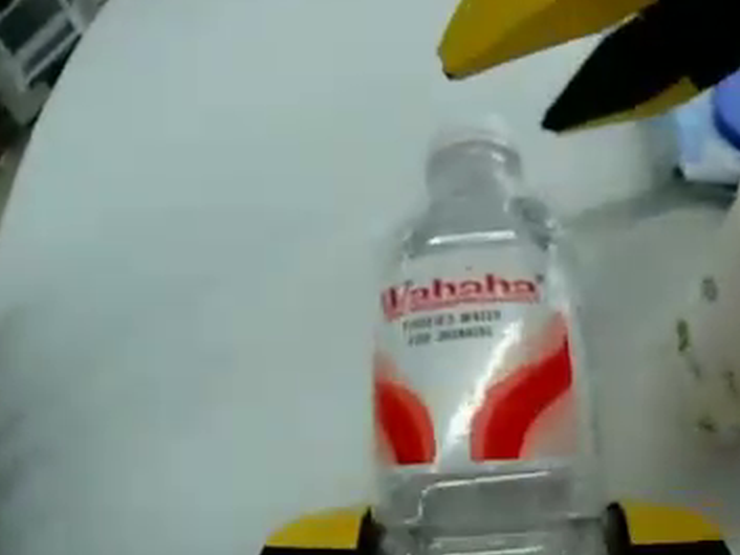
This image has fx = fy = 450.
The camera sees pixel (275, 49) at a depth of 27cm.
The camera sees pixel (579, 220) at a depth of 16cm.
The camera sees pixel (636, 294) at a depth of 14cm.
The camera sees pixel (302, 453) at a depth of 14cm.
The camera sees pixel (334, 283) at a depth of 17cm.
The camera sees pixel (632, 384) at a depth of 12cm.
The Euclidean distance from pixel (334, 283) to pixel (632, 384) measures 11cm.
